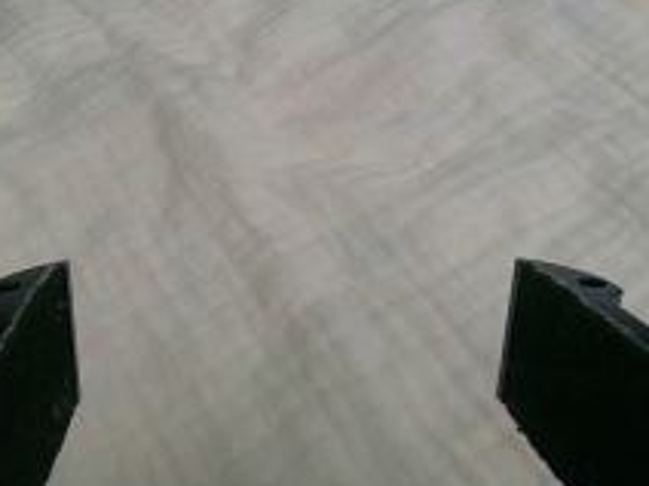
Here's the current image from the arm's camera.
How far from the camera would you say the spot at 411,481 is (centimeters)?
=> That's 13.6 centimeters.
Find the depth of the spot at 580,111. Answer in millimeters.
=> Estimated at 211 millimeters.
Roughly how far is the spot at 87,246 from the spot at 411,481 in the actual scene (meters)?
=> Estimated: 0.102 meters.
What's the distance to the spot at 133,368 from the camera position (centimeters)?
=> Estimated at 15.0 centimeters.
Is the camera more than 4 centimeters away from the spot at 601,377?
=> yes
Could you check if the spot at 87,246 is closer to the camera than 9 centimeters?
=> no
